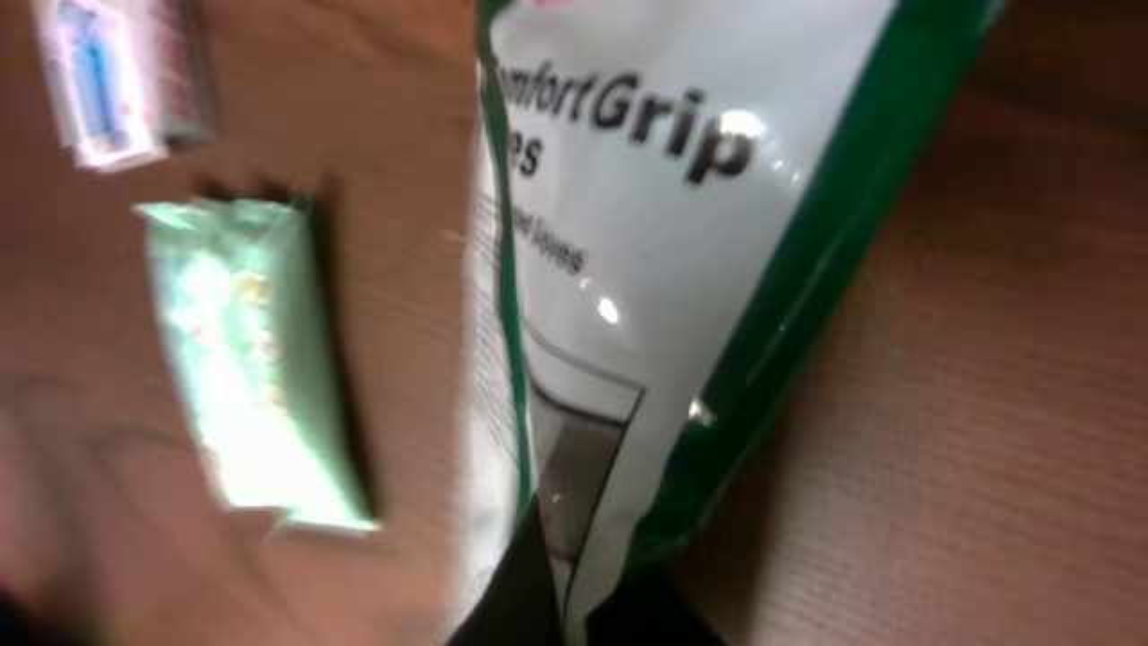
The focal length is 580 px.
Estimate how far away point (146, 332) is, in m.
0.270
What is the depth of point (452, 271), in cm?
19.0
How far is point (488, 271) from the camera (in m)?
0.184
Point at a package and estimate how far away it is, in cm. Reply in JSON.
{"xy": [241, 311], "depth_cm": 19.9}
